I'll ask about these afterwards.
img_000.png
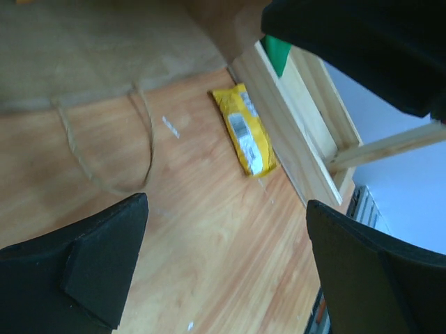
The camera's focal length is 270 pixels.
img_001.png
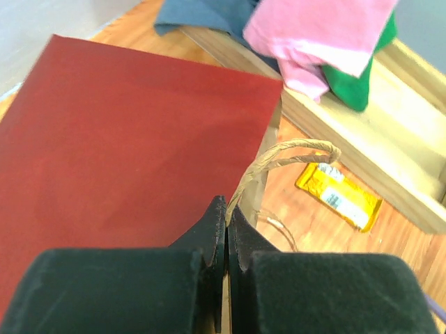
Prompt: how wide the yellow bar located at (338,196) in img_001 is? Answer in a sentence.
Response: The estimated width of the yellow bar located at (338,196) in img_001 is 0.054 meters.

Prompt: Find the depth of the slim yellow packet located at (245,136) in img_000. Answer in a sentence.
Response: Relative to the camera, the slim yellow packet located at (245,136) in img_000 sits at a depth of 0.338 meters.

